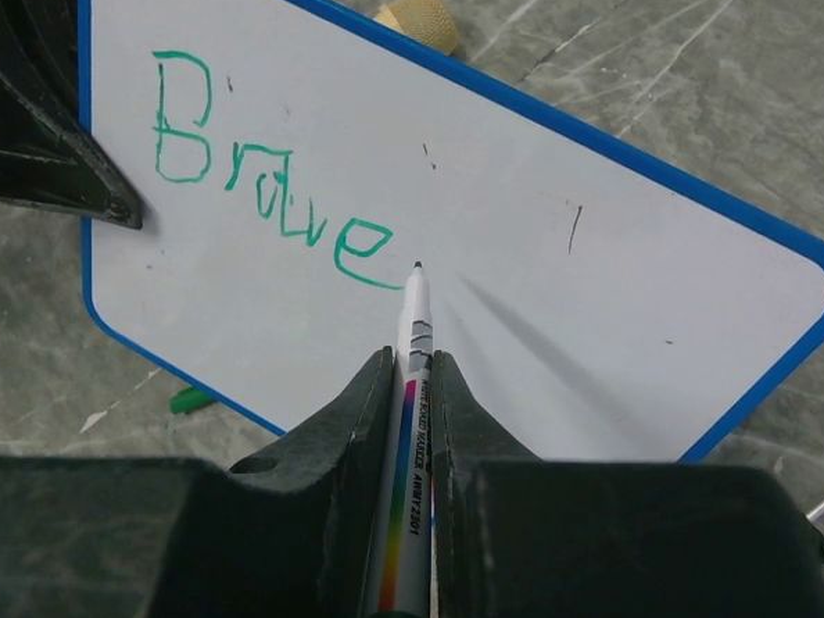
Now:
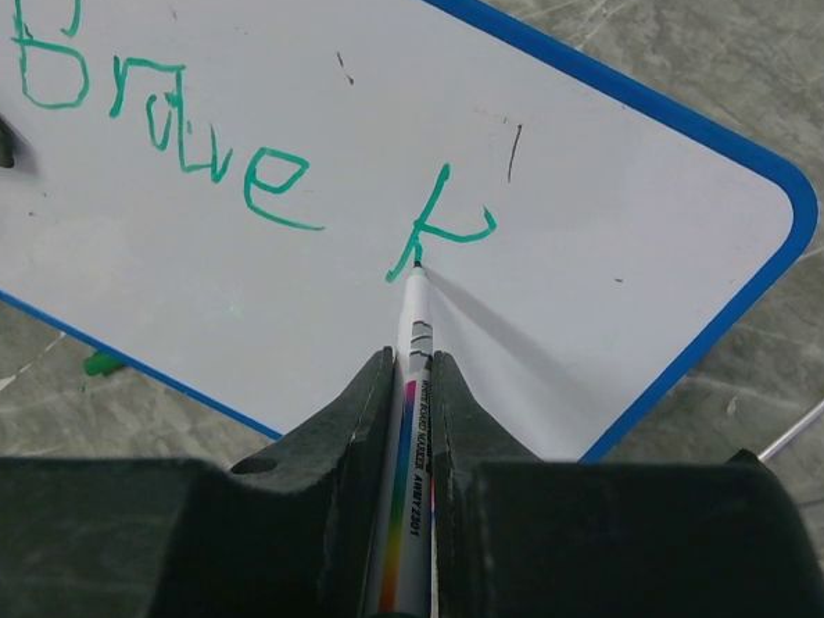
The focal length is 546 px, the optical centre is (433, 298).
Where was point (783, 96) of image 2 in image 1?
[820, 173]
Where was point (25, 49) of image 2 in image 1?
[162, 136]
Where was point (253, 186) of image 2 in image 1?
[342, 250]
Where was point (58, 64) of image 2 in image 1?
[188, 148]
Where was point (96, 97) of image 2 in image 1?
[215, 174]
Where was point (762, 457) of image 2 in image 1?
[810, 518]
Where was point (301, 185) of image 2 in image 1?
[385, 250]
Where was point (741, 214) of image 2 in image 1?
[778, 286]
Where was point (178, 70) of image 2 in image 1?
[286, 154]
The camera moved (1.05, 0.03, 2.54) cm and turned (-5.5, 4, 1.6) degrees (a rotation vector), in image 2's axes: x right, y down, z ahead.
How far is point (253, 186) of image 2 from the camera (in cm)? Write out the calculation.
Same point in image 1: (342, 250)
Lens distortion: small
With the camera's turn undone = (342, 250) rotated by (5.5, -4, -1.6) degrees = (299, 199)
Shift in x = 299 - 253 = 46 px
Pixels from centre = 299 - 433 = -134 px
Depth = (focal length × move right - pixels from centre × move ahead) / shift = (546 × 1.05 - (-134) × 2.54) / 46 = (573.3 - (-340.36)) / 46 = 913.66 / 46 = 19.9 cm
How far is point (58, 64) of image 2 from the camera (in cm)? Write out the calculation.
Same point in image 1: (188, 148)
Lens distortion: small
With the camera's turn undone = (188, 148) rotated by (5.5, -4, -1.6) degrees = (127, 91)
Shift in x = 127 - 58 = 69 px
Pixels from centre = 127 - 433 = -306 px
Depth = (focal length × move right - pixels from centre × move ahead) / shift = (546 × 1.05 - (-306) × 2.54) / 69 = (573.3 - (-777.24)) / 69 = 1350.54 / 69 = 19.6 cm
